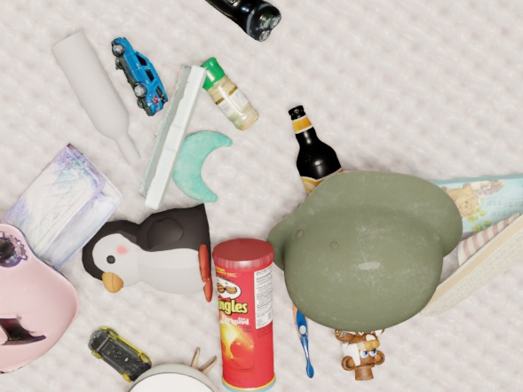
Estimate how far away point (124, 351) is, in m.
1.216
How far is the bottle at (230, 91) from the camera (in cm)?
116.2
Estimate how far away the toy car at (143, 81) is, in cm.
113.8
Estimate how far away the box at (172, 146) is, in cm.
112.4
